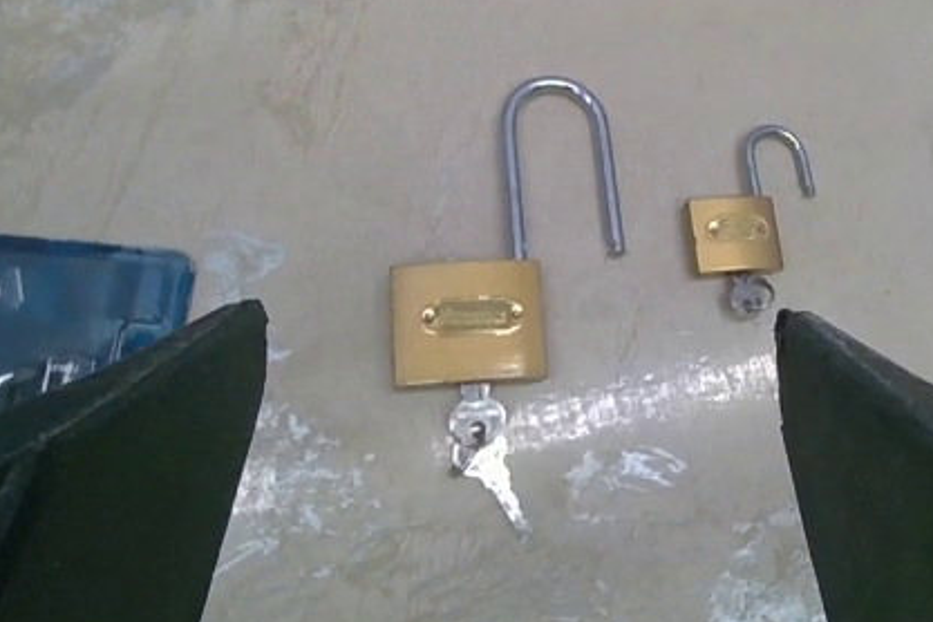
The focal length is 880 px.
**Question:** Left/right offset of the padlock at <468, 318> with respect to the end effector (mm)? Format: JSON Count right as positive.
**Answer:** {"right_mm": -27}

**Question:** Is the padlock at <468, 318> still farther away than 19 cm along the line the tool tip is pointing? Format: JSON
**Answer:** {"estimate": false}

